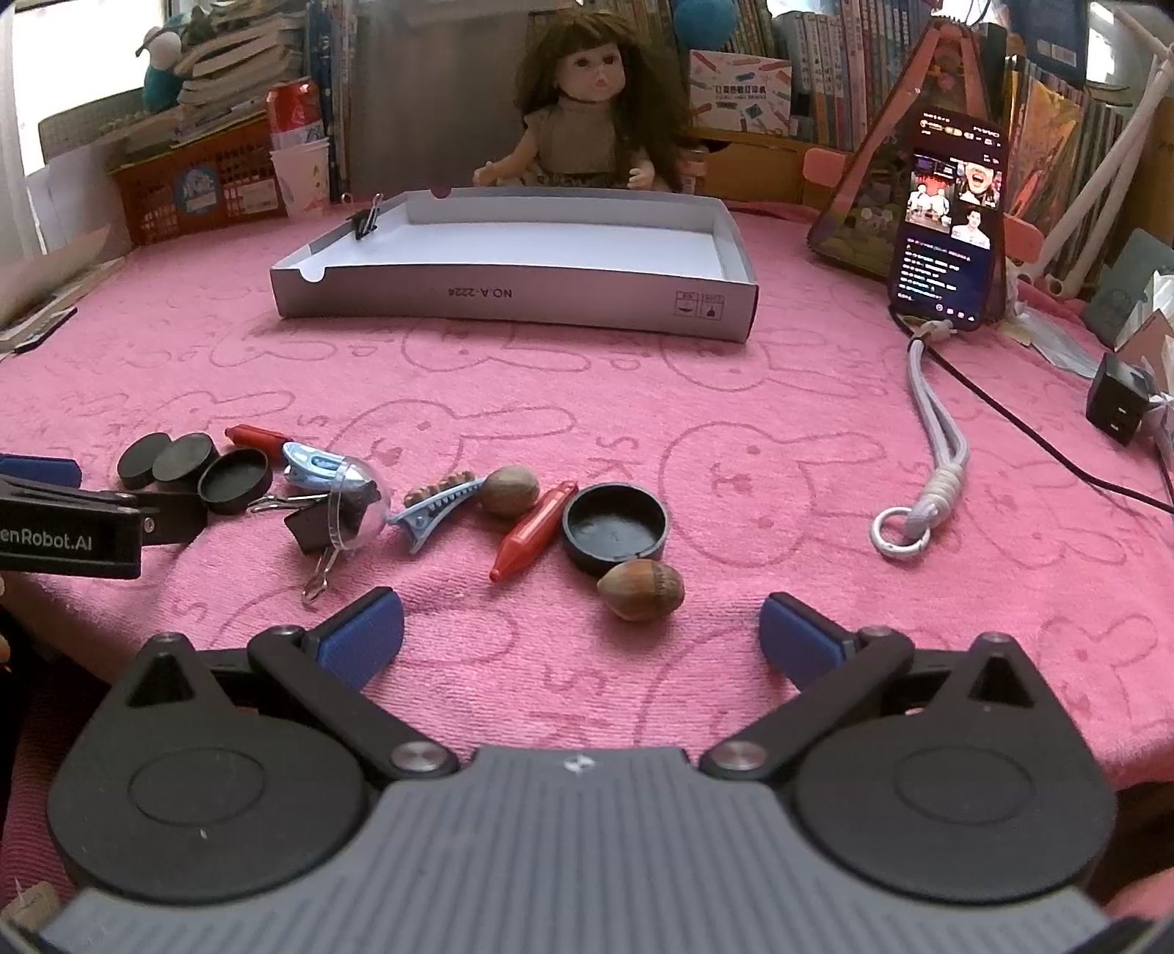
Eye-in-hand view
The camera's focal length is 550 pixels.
(1) A lid slides in horizontally and hides the phone only after hiding the small brown nut at (642,591). From which side of the image does it enter: left or right?
Solution: Left
(2) Which side edge of the image is the small brown nut at (642,591) not nearer to than the phone, left or right?
Solution: Right
(3) If the true camera distance of the phone were mistakenly recorded as the distance of the small brown nut at (642,591), would the recorded value for the small brown nut at (642,591) be too high or too low?
Solution: Too high
(4) Suppose the image is rotated 180 degrees. Which of the phone or the small brown nut at (642,591) would end up nearer the bottom edge?
Solution: The phone
